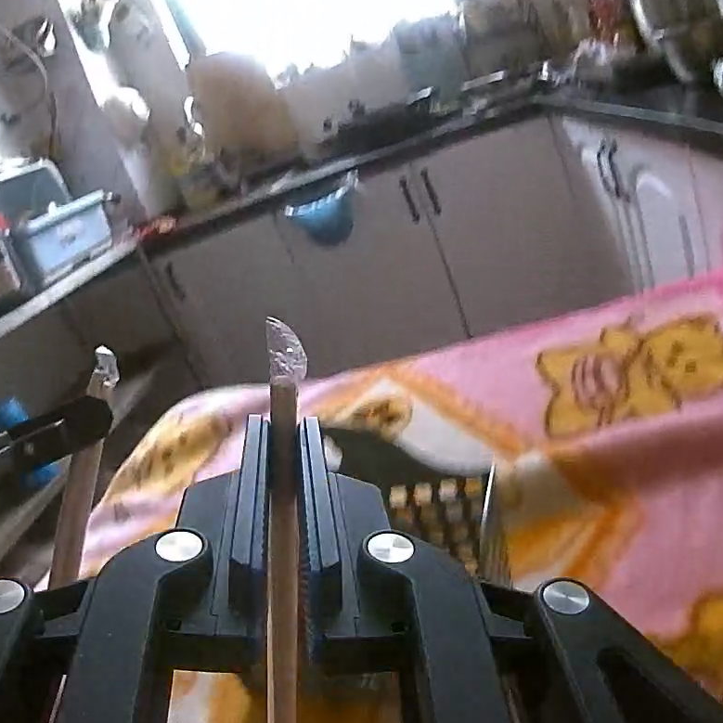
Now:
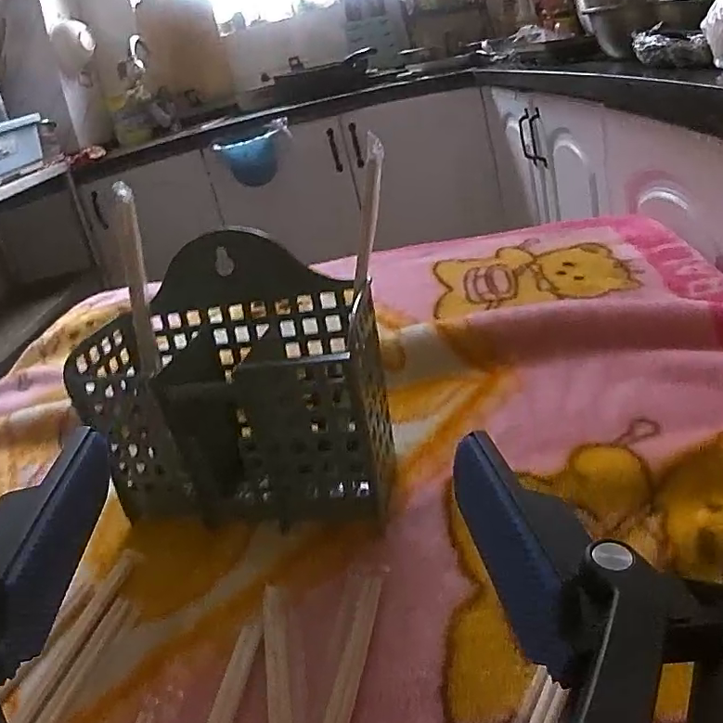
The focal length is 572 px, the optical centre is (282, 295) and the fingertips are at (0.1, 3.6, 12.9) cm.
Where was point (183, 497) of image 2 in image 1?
[304, 674]
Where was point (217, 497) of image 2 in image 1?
[339, 681]
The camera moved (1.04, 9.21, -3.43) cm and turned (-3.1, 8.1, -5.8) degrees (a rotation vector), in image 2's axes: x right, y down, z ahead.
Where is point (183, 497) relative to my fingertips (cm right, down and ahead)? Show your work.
Same point in image 1: (304, 674)
Lens distortion: too large to triangulate
Depth ~ 33.5 cm
Right of the camera ~ -6.2 cm
Down from the camera ~ 12.6 cm
Offset = (right, down, depth) - fingertips = (-6.2, 12.6, 33.5) - (0.1, 3.6, 12.9) = (-6.3, 9.0, 20.6) cm
Between the fingers? no
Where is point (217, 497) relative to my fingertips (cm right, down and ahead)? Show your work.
Same point in image 1: (339, 681)
Lens distortion: too large to triangulate
Depth ~ 32.6 cm
Right of the camera ~ -3.9 cm
Down from the camera ~ 12.1 cm
Offset = (right, down, depth) - fingertips = (-3.9, 12.1, 32.6) - (0.1, 3.6, 12.9) = (-4.0, 8.5, 19.7) cm
Between the fingers? no
